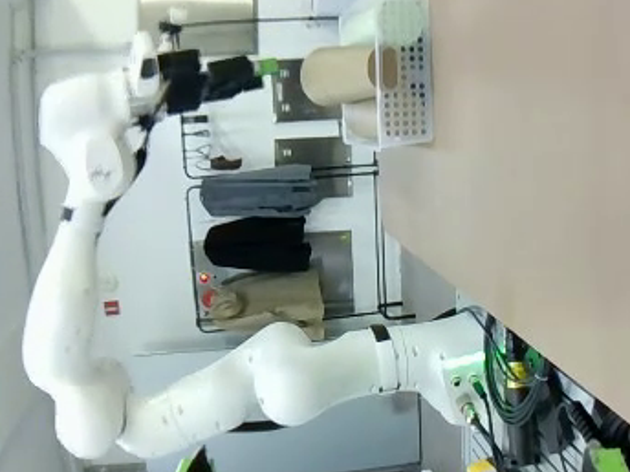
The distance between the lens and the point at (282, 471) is 399 cm.
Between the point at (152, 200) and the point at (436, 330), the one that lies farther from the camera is the point at (152, 200).
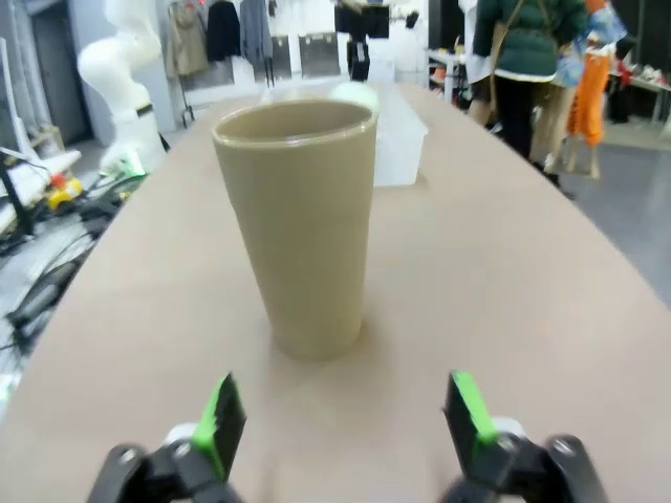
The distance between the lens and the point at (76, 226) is 74 cm.
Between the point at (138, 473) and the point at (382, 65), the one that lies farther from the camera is the point at (382, 65).
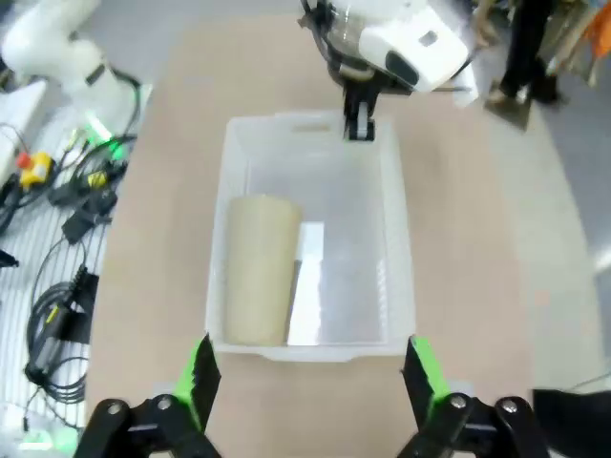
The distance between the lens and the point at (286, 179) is 48 cm.
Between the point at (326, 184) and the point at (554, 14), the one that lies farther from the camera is the point at (554, 14).
